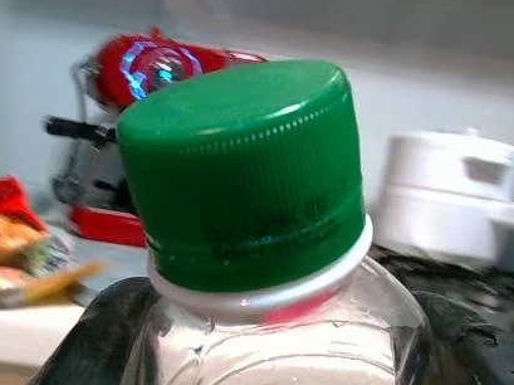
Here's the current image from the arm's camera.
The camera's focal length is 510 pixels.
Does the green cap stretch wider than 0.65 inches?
Yes

